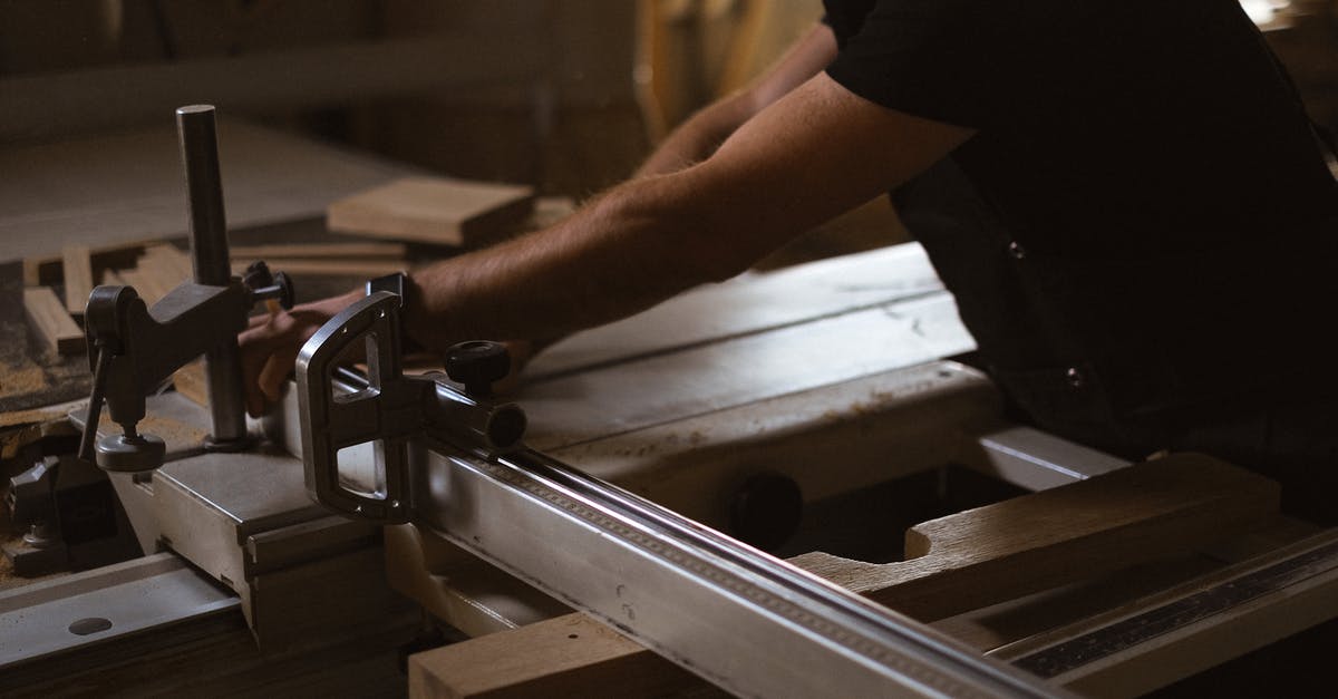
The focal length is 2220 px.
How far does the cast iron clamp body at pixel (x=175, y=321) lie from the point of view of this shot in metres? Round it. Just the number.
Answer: 1.7
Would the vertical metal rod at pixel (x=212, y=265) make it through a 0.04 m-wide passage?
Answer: yes
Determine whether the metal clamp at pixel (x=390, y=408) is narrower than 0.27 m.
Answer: yes
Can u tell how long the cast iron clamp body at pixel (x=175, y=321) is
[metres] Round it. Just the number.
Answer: 0.3
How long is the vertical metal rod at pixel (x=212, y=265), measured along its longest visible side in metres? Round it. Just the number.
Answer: 0.3
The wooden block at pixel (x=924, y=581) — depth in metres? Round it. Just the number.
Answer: 1.6
